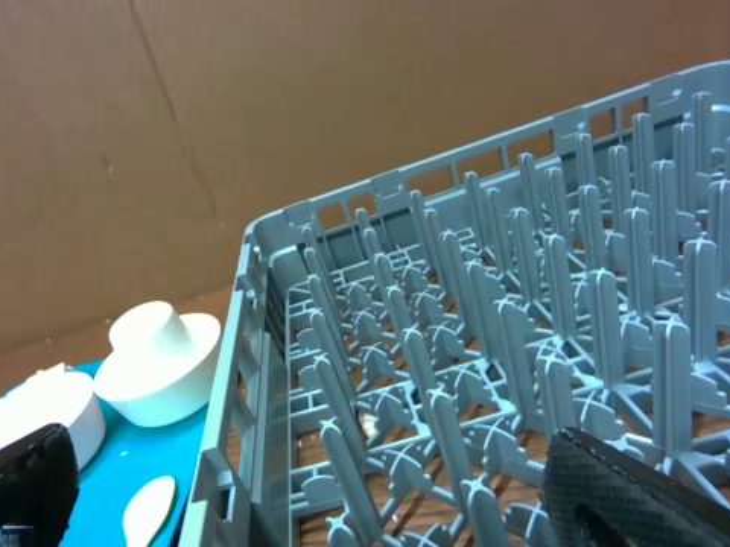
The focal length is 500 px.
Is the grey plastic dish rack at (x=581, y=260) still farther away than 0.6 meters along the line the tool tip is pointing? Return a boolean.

False

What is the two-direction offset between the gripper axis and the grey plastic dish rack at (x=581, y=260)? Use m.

Right: 0.227 meters, then down: 0.092 meters.

